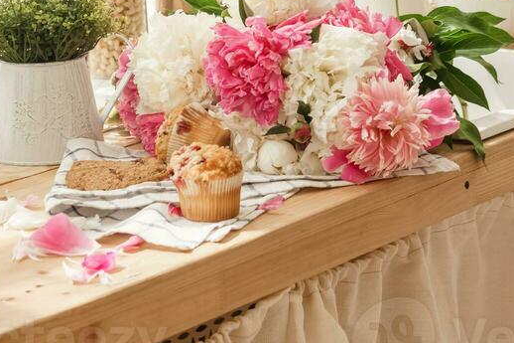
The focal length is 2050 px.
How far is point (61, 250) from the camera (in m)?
2.155
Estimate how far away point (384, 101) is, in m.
2.303
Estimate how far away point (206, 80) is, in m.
2.403
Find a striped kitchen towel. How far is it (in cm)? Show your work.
Pixel: (164, 200)
Opposite edges: (47, 206), (455, 171)
Size in pixels = √((455 - 47)² + (206 - 171)²) = 409 px
Physical size ≈ 45.1 cm
Distance = focal length × physical size / size in pixels = 2050 × 45.1 / 409 = 226.1 cm
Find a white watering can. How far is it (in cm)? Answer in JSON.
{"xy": [31, 106], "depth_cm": 244.8}
